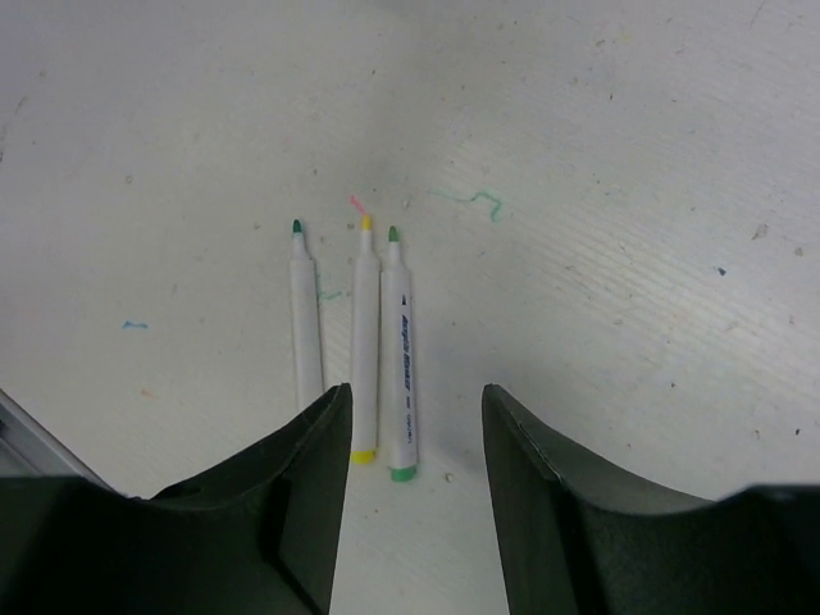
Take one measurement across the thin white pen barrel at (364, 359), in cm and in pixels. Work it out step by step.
Real span ≈ 9.9 cm
Edge pixels: (363, 451), (366, 231)
Span in pixels = √((366 − 363)² + (451 − 231)²) = 220 px
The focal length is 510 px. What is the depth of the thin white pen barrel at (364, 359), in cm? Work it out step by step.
Distance from the camera = focal length × real span ÷ span in pixels = 510 × 9.9 ÷ 220 = 22.9 cm
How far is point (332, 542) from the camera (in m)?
0.12
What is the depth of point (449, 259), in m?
0.23
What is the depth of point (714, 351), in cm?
19.6
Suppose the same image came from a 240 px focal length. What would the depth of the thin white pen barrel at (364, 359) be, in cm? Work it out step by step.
Distance from the camera = focal length × real span ÷ span in pixels = 240 × 9.9 ÷ 220 = 10.8 cm
